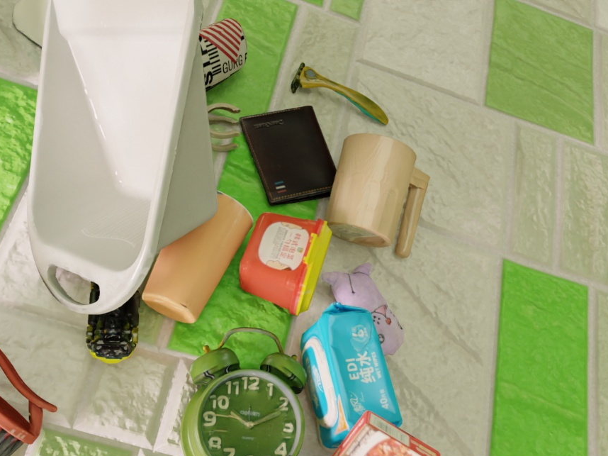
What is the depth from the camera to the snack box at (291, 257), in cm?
67.6
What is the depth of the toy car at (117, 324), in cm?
63.2
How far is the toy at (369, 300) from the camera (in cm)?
69.9
